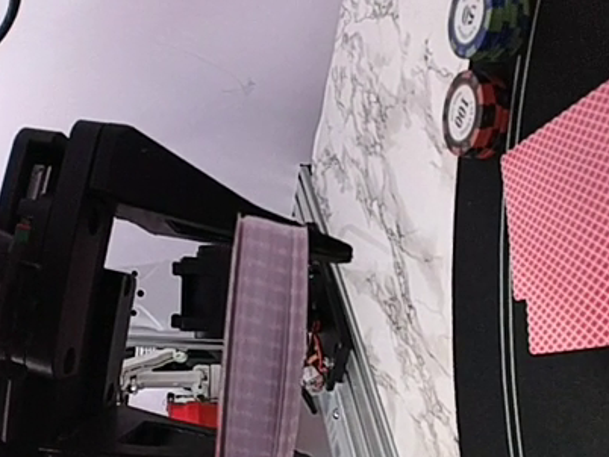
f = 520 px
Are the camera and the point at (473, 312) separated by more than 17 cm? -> Yes
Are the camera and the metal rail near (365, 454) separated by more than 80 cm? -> No
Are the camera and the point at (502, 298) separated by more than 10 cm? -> Yes
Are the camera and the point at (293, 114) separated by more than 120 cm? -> No
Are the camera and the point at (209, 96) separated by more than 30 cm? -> Yes
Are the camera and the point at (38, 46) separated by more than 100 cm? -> No
